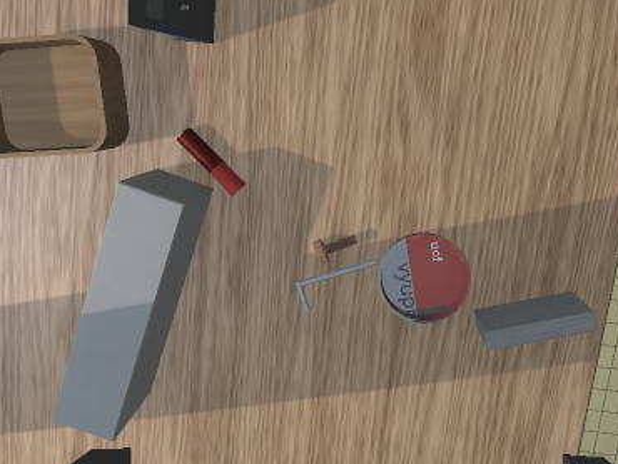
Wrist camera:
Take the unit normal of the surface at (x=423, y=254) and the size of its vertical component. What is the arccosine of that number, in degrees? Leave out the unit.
0
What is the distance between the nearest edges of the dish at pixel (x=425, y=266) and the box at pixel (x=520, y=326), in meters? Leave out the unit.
0.01
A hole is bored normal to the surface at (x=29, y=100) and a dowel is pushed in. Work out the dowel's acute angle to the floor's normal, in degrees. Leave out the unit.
0
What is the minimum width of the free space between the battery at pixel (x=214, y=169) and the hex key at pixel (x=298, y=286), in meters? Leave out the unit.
0.06
